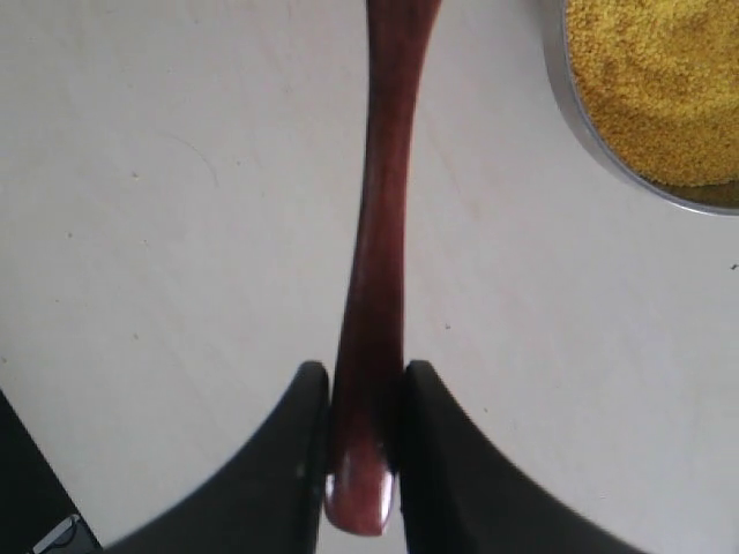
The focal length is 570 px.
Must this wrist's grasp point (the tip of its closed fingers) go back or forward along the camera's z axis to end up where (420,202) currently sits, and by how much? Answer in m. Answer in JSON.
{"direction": "forward", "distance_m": 0.140}

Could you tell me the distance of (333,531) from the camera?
302mm

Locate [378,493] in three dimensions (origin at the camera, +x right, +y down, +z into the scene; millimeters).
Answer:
(2, 44, 105)

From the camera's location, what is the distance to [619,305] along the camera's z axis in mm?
275

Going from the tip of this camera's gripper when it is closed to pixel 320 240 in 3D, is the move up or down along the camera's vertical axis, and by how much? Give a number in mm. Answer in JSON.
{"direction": "up", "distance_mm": 37}

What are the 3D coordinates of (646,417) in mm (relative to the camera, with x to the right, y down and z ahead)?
(141, 83, 290)

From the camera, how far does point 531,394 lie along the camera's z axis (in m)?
0.286

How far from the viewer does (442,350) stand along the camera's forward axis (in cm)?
27.9

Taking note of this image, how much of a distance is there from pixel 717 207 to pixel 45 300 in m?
0.283

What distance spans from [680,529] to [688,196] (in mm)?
203

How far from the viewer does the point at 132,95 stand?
246 mm

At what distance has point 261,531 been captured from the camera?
0.205 ft

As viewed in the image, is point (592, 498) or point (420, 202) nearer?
point (420, 202)

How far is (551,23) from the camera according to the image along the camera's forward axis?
0.642ft

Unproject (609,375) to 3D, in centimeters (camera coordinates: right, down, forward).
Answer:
(12.0, 6.1, 28.4)

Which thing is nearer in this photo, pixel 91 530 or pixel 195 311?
pixel 195 311

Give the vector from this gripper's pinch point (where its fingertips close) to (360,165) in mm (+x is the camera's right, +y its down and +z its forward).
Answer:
(-2, -71, 136)

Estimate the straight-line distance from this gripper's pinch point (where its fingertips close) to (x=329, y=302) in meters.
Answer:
0.153

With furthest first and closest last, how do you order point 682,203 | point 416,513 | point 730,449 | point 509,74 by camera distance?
point 730,449, point 509,74, point 682,203, point 416,513

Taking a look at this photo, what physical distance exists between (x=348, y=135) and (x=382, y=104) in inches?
5.80

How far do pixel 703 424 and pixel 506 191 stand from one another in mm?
161

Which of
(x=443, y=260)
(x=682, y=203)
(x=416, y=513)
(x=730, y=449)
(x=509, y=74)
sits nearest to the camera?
(x=416, y=513)

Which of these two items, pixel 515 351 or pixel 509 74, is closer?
pixel 509 74

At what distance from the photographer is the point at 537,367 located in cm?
28.2

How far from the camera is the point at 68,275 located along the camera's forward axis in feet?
0.874

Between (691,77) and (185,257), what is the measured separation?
218 millimetres

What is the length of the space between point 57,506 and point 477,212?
10.27 inches
